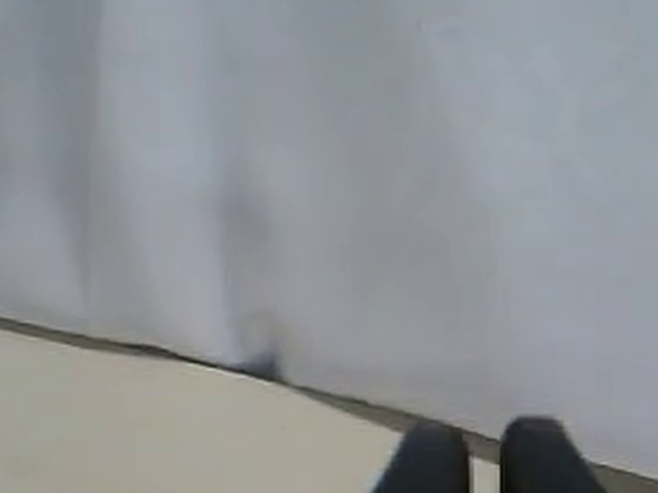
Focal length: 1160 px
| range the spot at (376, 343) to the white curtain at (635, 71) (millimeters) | 224 |
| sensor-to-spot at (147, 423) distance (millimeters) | 702 |
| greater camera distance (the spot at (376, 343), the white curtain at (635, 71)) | spot at (376, 343) |
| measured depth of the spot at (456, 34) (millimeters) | 586 |
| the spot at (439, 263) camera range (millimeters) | 640 |
